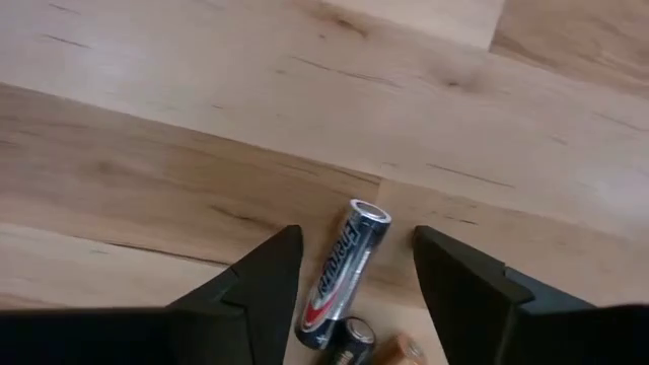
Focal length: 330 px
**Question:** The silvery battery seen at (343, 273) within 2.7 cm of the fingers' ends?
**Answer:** Yes

